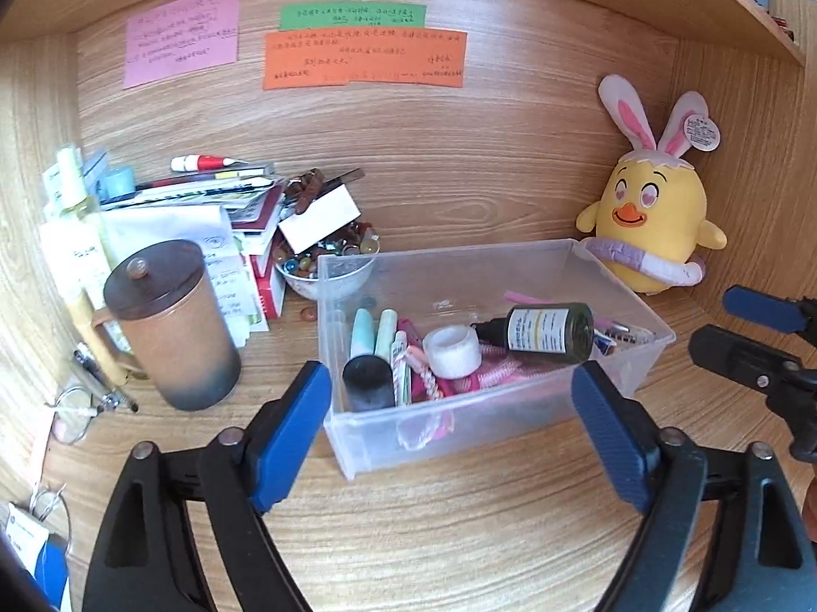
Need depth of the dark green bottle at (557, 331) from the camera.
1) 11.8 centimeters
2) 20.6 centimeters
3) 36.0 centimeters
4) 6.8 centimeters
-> 2
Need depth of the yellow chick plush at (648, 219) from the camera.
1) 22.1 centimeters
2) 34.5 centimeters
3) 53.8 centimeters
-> 2
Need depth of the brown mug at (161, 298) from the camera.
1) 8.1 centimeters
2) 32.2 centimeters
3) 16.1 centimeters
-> 3
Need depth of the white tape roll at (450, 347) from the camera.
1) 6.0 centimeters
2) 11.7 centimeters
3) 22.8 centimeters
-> 3
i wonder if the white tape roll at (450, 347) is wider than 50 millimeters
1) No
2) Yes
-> 1
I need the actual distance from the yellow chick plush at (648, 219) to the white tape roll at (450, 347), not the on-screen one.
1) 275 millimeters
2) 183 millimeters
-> 1
